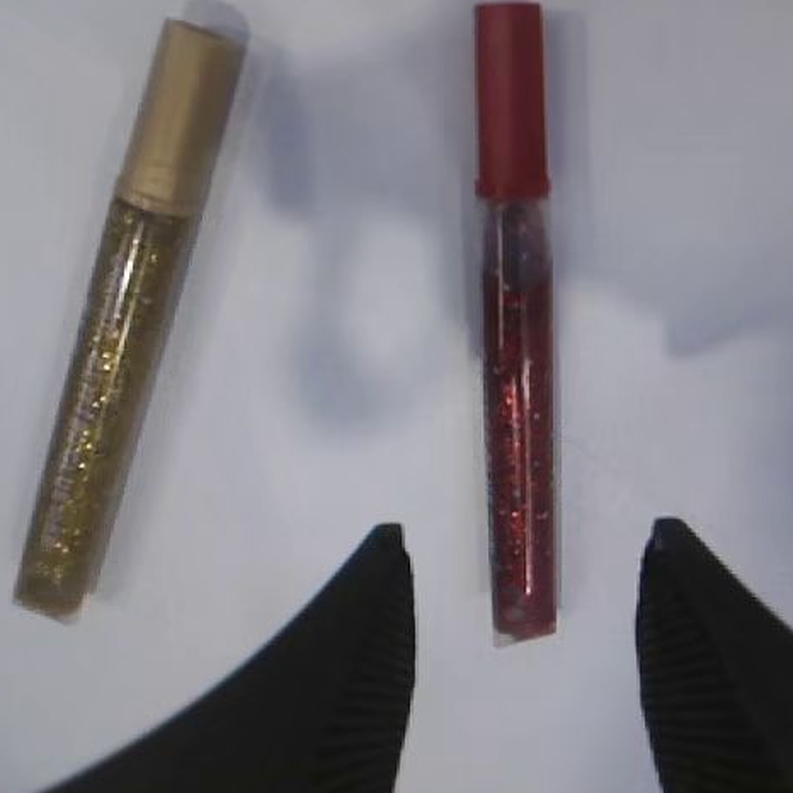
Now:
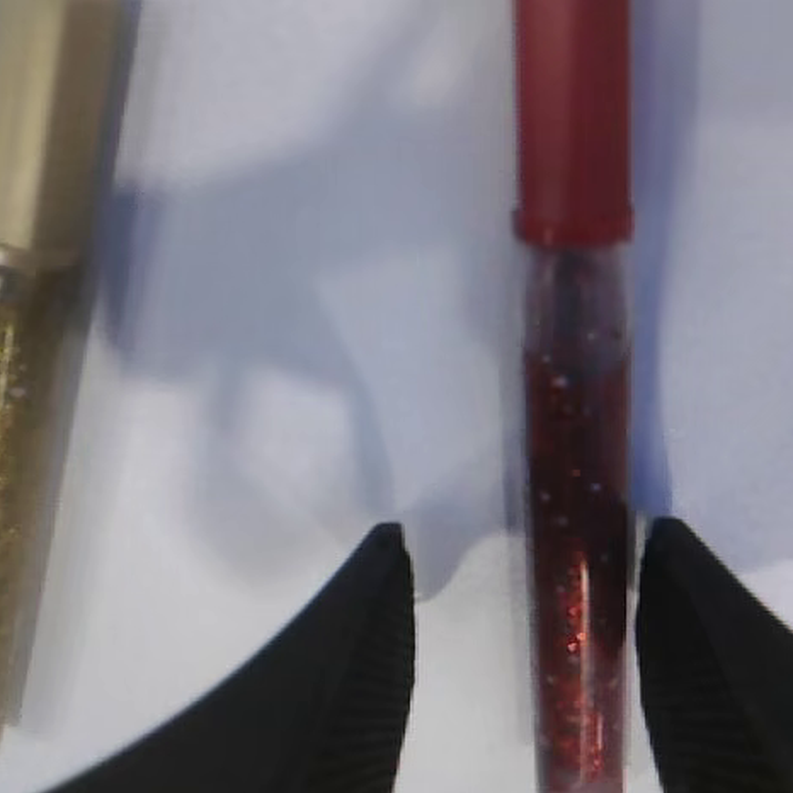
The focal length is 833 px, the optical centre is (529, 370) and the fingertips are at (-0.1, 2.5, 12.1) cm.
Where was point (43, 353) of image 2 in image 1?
[165, 273]
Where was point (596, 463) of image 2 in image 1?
[530, 346]
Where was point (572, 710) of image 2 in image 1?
[516, 536]
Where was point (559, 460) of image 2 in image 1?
[505, 342]
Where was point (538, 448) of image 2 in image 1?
[491, 336]
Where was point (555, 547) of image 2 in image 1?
[504, 409]
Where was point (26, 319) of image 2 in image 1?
[158, 249]
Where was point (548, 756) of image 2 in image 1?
[499, 578]
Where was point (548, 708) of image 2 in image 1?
[500, 538]
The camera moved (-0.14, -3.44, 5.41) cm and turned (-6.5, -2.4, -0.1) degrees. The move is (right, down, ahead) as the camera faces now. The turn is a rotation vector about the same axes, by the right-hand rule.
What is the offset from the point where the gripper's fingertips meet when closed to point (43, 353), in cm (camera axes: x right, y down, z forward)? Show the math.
Same point in image 1: (165, 273)
Lens distortion: small
With the camera's turn undone = (165, 273) rotated by (6.5, 2.4, 0.1) degrees = (199, 177)
Shift in y = 177 - 353 = -176 px
Pixels from centre = 177 - 370 = -193 px
Depth = (focal length · move down - pixels from centre · move ahead) / shift = (833 · (-3.44) - (-193) · 5.41) / (-176) = (-2865.52 - (-1044.13)) / (-176) = -1821.39 / (-176) = 10.3 cm
Right of the camera = (x - centre x) · depth / focal length = (43 - 529) · 10.3 / 833 = -6.0 cm
Down from the camera = (y - centre y) · depth / focal length = (353 - 370) · 10.3 / 833 = -0.2 cm
From the fingertips = (right, down, depth) - fingertips = (-6.0, -0.2, 10.3) - (-0.1, 2.5, 12.1) = (-5.9, -2.7, -1.8) cm
Between the fingers? no
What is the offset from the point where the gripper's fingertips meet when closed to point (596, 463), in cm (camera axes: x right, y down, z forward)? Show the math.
Same point in image 1: (530, 346)
Lens distortion: small
With the camera's turn undone = (530, 346) rotated by (6.5, 2.4, 0.1) degrees = (565, 251)
Shift in y = 251 - 463 = -212 px
Pixels from centre = 251 - 370 = -119 px
Depth = (focal length · move down - pixels from centre · move ahead) / shift = (833 · (-3.44) - (-119) · 5.41) / (-212) = (-2865.52 - (-643.79)) / (-212) = -2221.73 / (-212) = 10.5 cm
Right of the camera = (x - centre x) · depth / focal length = (596 - 529) · 10.5 / 833 = 0.8 cm
Down from the camera = (y - centre y) · depth / focal length = (463 - 370) · 10.5 / 833 = 1.2 cm
From the fingertips = (right, down, depth) - fingertips = (0.8, 1.2, 10.5) - (-0.1, 2.5, 12.1) = (0.9, -1.3, -1.6) cm
Between the fingers? no
